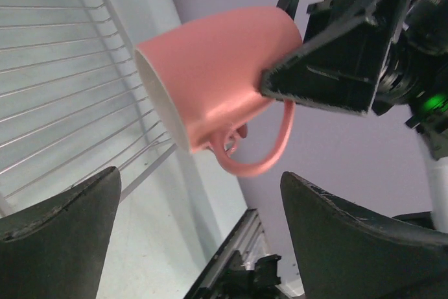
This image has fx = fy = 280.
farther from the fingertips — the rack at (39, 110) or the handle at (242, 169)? the rack
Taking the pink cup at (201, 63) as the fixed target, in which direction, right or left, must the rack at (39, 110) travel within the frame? right
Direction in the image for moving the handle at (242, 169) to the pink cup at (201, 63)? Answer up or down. up
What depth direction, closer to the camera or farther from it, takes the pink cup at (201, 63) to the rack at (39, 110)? farther
